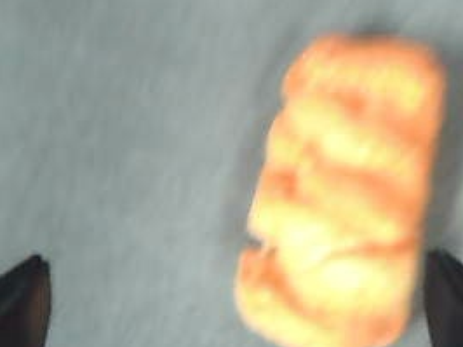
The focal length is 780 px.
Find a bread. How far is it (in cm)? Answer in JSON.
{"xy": [345, 194], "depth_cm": 24.7}
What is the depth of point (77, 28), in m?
0.35
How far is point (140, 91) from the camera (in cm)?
33.2
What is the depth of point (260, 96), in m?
0.32
